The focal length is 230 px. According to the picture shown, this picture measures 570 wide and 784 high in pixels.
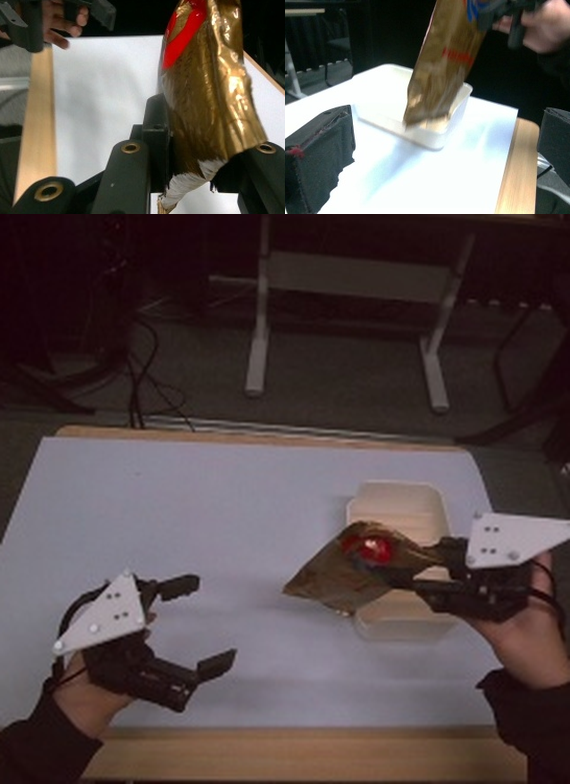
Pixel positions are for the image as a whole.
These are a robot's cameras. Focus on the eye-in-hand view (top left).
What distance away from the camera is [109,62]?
1.777ft

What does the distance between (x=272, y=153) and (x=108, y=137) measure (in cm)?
33.7

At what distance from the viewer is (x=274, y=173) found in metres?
0.059

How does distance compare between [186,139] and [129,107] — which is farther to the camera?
[129,107]

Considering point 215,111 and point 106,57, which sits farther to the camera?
point 106,57

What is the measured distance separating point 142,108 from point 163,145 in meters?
0.364

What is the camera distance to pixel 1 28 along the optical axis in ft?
0.663

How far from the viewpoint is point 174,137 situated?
0.269ft

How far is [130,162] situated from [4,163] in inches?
16.02

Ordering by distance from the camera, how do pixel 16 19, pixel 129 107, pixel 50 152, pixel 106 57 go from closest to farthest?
1. pixel 16 19
2. pixel 50 152
3. pixel 129 107
4. pixel 106 57

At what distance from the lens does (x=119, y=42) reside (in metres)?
0.609

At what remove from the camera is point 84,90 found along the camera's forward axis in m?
0.468

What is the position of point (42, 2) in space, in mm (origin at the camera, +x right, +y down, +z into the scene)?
(-125, -131, 292)

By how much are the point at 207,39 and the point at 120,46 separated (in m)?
0.555

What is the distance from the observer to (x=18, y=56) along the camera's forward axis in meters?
1.581

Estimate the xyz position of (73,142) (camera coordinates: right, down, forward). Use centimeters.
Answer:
(-11.0, 5.7, 37.8)

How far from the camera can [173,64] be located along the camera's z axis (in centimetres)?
8.1

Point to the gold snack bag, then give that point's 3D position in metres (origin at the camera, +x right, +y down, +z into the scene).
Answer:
(208, 83), at (0.019, -0.007, 0.063)
